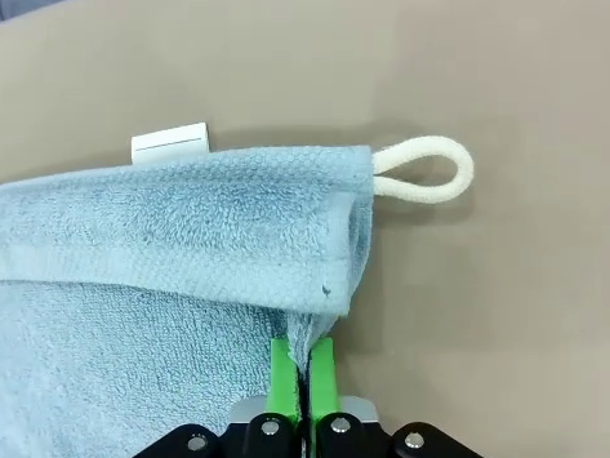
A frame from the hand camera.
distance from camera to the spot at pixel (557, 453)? 15.6 cm
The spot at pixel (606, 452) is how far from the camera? 15.2 cm
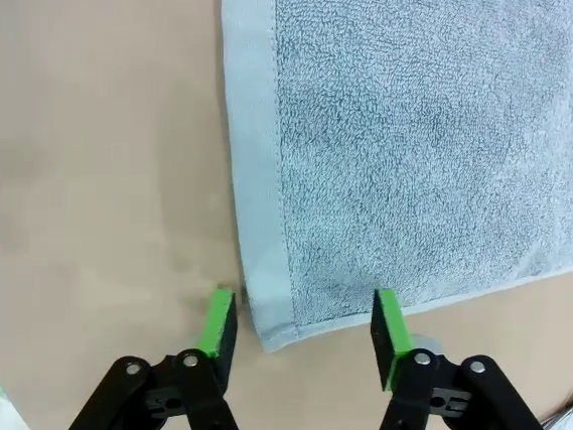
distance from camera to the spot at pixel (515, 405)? 7.4 cm
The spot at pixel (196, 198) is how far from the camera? 13.5 cm
